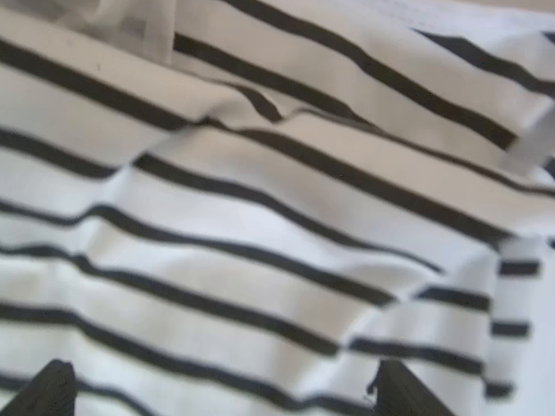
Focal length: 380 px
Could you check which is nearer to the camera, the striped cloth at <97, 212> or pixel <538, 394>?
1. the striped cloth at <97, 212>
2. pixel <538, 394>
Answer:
1. the striped cloth at <97, 212>
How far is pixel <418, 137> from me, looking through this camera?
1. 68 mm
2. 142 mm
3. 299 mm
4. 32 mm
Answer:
2. 142 mm
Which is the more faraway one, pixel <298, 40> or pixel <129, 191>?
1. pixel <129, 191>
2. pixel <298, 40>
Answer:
2. pixel <298, 40>
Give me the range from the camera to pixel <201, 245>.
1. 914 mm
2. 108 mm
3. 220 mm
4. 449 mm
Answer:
2. 108 mm
